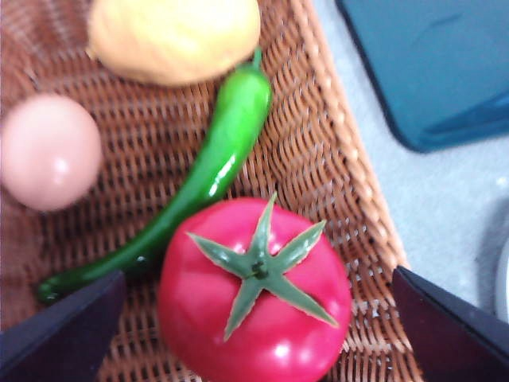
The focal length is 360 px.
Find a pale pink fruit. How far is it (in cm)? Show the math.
Location: (48, 152)
Opposite edges: (51, 94), (51, 211)
Size in the image = 211 - 94 = 117 px
Physical size ≈ 5.6 cm
Distance from the camera = focal length × physical size / size in the image = 360 × 5.6 / 117 = 17.2 cm
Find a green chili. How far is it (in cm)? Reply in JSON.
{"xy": [215, 158], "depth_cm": 18.7}
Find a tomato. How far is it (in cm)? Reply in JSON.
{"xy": [255, 290], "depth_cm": 12.9}
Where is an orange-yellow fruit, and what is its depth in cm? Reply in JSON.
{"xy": [172, 36], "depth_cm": 18.1}
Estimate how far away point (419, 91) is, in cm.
28.1
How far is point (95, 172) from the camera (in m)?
0.184
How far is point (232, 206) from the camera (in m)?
0.148
